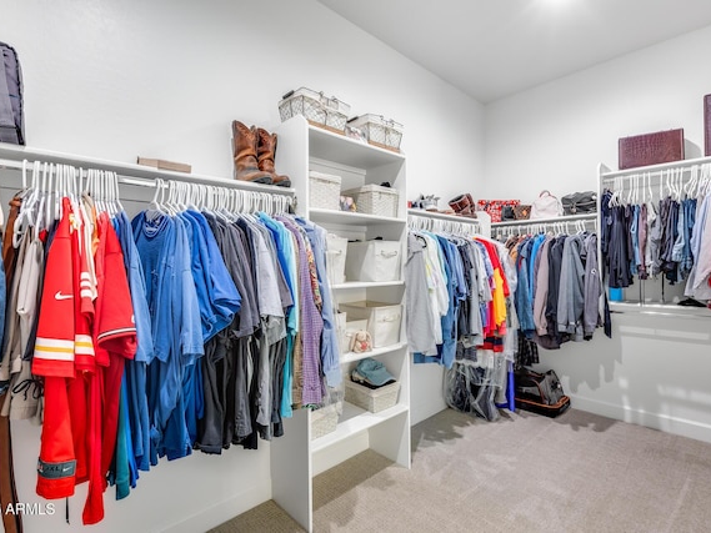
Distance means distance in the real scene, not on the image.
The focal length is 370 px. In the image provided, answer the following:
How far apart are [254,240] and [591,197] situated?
2.74 metres

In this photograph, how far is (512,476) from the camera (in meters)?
2.25

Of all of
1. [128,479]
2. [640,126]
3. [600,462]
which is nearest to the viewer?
[128,479]

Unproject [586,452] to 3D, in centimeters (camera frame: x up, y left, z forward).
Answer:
(-127, -157, 249)

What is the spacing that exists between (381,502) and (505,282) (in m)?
1.67

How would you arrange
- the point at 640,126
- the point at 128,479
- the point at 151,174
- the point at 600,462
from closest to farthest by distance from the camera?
the point at 128,479
the point at 151,174
the point at 600,462
the point at 640,126

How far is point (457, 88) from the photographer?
355cm

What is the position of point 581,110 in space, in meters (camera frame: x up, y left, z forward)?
(1.39, -2.01, 3.26)

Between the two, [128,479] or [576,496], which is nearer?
[128,479]

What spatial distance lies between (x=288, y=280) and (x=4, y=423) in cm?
105

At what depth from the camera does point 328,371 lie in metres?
1.70

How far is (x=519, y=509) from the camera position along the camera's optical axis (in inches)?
76.5

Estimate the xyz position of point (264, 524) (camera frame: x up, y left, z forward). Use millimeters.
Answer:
(-1324, 465, 1927)

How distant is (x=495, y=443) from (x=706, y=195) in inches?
83.9

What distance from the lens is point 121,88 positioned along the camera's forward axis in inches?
66.5

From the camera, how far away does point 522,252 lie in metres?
3.06

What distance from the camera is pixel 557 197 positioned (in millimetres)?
3393

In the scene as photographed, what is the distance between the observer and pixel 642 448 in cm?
253

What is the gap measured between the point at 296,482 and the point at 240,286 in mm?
1157

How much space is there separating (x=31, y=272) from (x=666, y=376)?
3.82 metres

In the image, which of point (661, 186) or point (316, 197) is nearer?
point (316, 197)

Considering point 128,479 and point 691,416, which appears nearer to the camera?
point 128,479

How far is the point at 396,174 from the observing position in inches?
96.4
